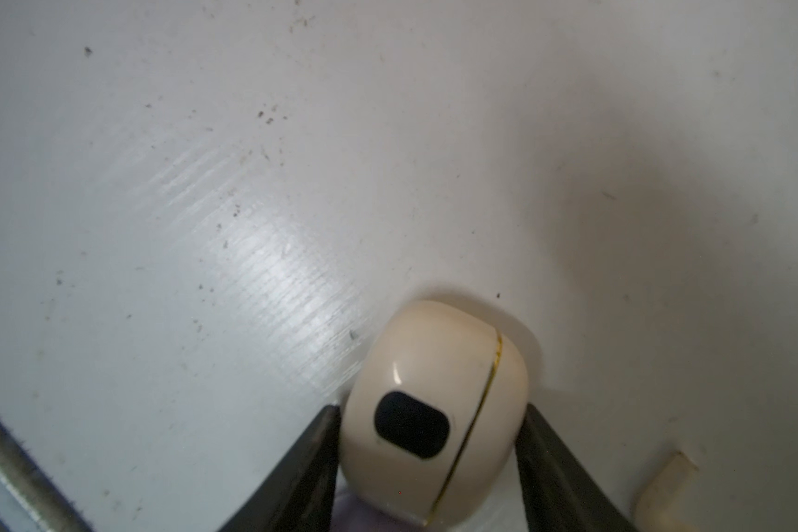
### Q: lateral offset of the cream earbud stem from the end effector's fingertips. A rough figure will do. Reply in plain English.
Roughly 8 cm right.

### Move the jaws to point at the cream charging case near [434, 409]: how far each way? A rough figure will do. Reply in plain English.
Correction is 0 cm right and 2 cm up.

